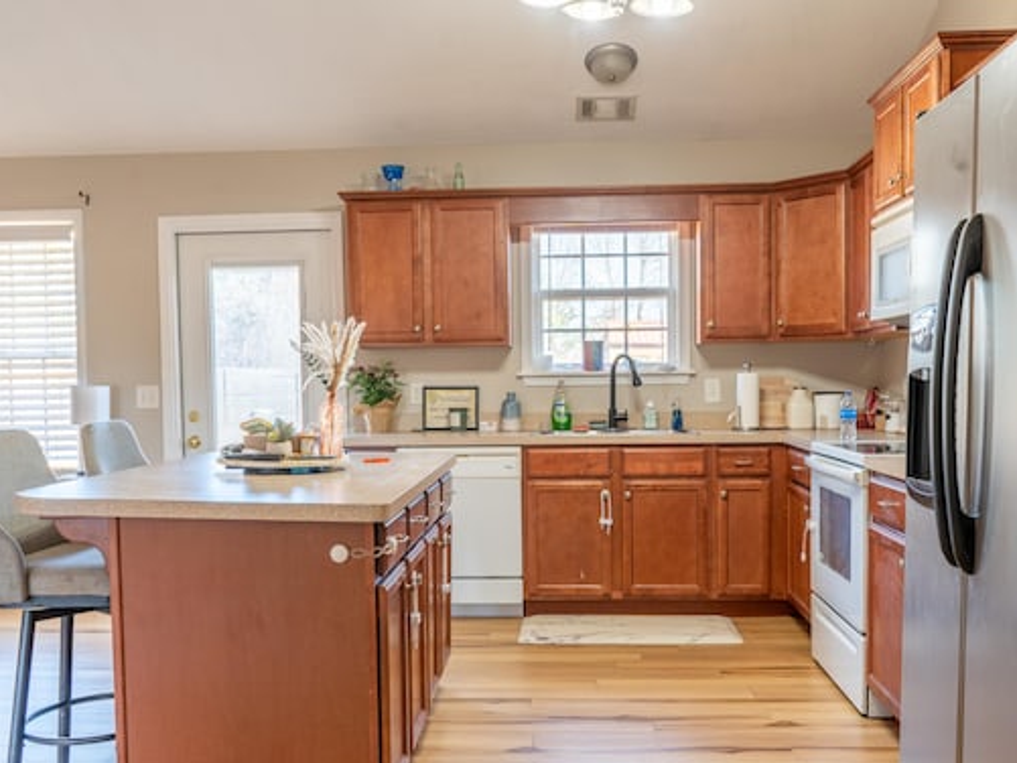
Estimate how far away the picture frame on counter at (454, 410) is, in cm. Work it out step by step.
Endpoints: (422, 407), (479, 407)
Physical size ≈ 31.2 cm
Size in the image = 479 - 422 = 57 px
Focal length ≈ 830 px
Distance from the camera = focal length · physical size / size in the image = 830 · 31.2 / 57 = 454.3 cm
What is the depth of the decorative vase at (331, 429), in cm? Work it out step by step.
Endpoints: (335, 393), (331, 456)
Physical size ≈ 19.7 cm
Size in the image = √((335 - 331)² + (456 - 393)²) = 63 px
Distance from the camera = focal length · physical size / size in the image = 830 · 19.7 / 63 = 259.5 cm
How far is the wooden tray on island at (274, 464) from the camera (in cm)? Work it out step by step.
Endpoints: (218, 461), (345, 466)
Physical size ≈ 37.3 cm
Size in the image = √((345 - 218)² + (466 - 461)²) = 127 px
Distance from the camera = focal length · physical size / size in the image = 830 · 37.3 / 127 = 243.8 cm
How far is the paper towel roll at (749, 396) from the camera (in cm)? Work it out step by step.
Endpoints: (747, 368), (747, 430)
Physical size ≈ 32.4 cm
Size in the image = 430 - 368 = 62 px
Distance from the camera = focal length · physical size / size in the image = 830 · 32.4 / 62 = 433.7 cm
